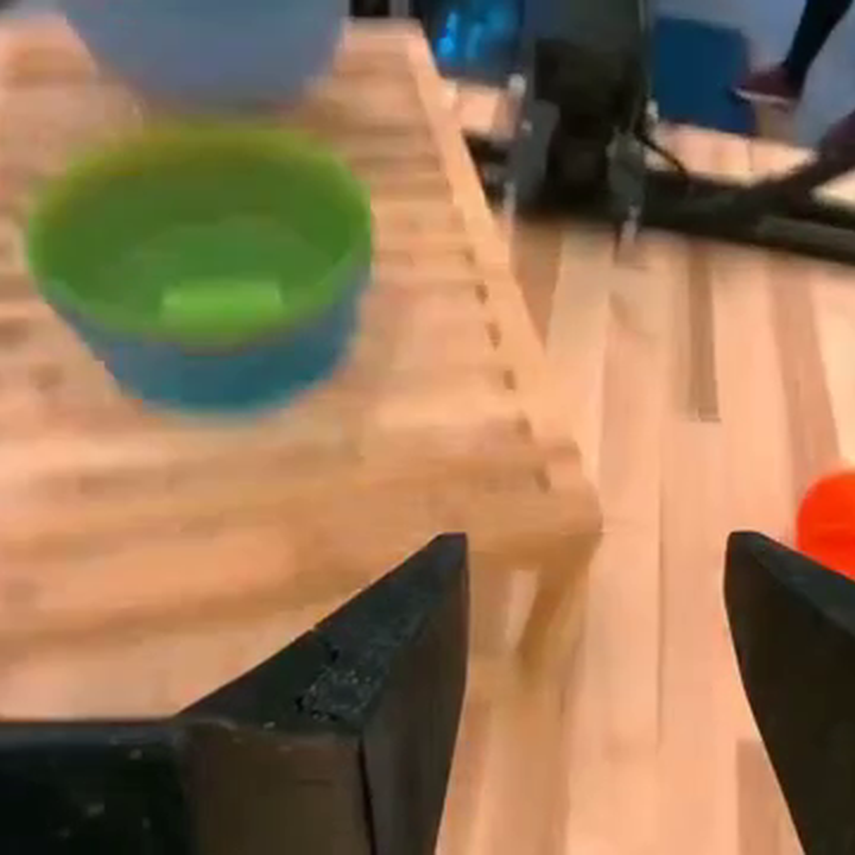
**Question:** What distance separates the bowl at pixel (203, 229) from the camera?
(A) 318 mm (B) 174 mm
**Answer:** (A) 318 mm

**Question:** What's the minimum gripper opening that fits around the bowl at pixel (203, 229)?
(A) 111 mm (B) 183 mm (C) 494 mm (D) 300 mm
**Answer:** (A) 111 mm

